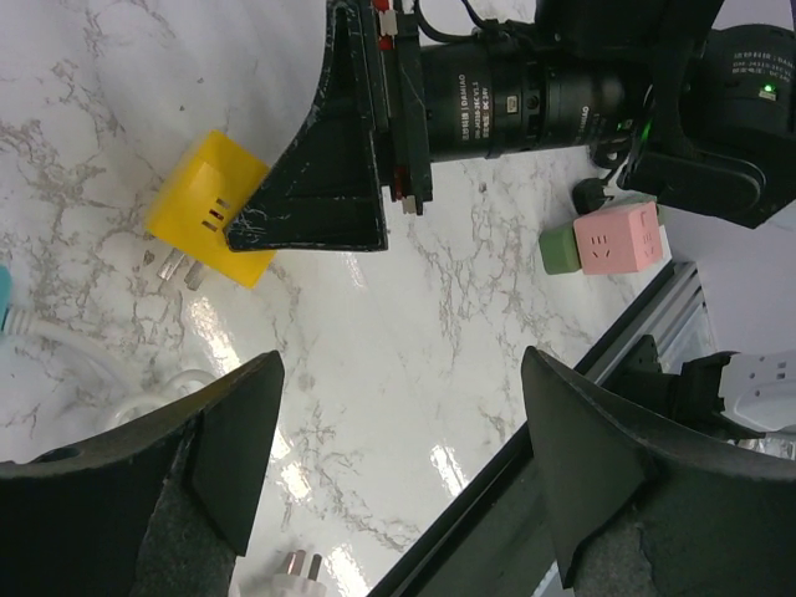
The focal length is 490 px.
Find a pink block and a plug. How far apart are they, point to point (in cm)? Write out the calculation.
Pink block: pixel (617, 236), depth ≈ 46.5 cm
Plug: pixel (217, 174), depth ≈ 23.1 cm
Offset in the image plane ≈ 29.3 cm
Depth offset = 46.5 - 23.1 = 23.4 cm
Straight-line distance = sqrt(offset in the image plane^2 + depth offset^2) = sqrt(29.3^2 + 23.4^2) = 37.5 cm
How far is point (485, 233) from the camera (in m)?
0.46
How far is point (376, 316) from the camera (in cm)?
37.5
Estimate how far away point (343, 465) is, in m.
0.35
